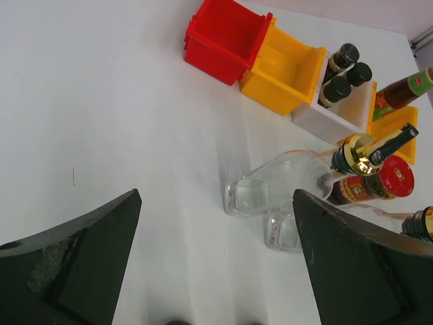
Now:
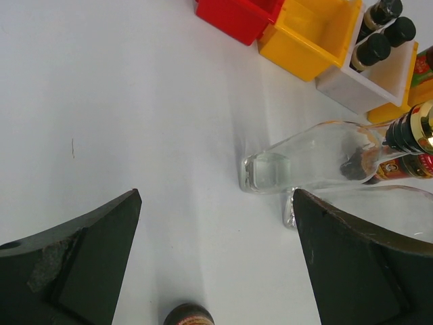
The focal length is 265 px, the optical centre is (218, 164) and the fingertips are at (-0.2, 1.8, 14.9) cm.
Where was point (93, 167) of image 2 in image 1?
[91, 193]
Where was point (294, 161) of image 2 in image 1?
[268, 185]
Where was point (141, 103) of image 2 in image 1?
[135, 136]
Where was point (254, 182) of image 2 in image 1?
[236, 205]
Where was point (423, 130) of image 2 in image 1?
[353, 157]
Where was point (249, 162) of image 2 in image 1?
[232, 188]
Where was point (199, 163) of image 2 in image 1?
[187, 189]
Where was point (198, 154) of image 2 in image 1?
[186, 180]
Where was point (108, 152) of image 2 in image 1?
[105, 180]
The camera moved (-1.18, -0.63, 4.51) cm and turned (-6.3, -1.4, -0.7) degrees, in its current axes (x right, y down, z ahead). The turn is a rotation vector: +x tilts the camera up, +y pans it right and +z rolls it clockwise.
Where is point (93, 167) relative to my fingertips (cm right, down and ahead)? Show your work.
Same point in image 1: (91, 193)
Lens distortion: small
Without the rotation = (91, 193) rotated by (6.3, 1.4, 0.7) degrees = (99, 162)
Shift in x = 99 - 93 = 6 px, too small to triangulate
Estimated depth ~ 33.5 cm
Right of the camera = (x - centre x) * depth / focal length = (93 - 218) * 33.5 / 265 = -15.8 cm
Down from the camera = (y - centre y) * depth / focal length = (167 - 164) * 33.5 / 265 = 0.4 cm
Offset = (right, down, depth) - fingertips = (-15.8, 0.4, 33.5) - (-0.2, 1.8, 14.9) = (-15.6, -1.4, 18.6) cm
Between the fingers? no
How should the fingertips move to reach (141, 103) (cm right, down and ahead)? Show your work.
Same point in image 1: (135, 136)
Lens distortion: small
Without the rotation = (135, 136) rotated by (6.3, 1.4, 0.7) degrees = (141, 105)
Shift in y = 105 - 103 = 2 px, too small to triangulate
Estimated depth ~ 36.8 cm
Right of the camera = (x - centre x) * depth / focal length = (141 - 218) * 36.8 / 265 = -10.7 cm
Down from the camera = (y - centre y) * depth / focal length = (103 - 164) * 36.8 / 265 = -8.5 cm
Offset = (right, down, depth) - fingertips = (-10.7, -8.5, 36.8) - (-0.2, 1.8, 14.9) = (-10.5, -10.3, 21.9) cm
Between the fingers? no
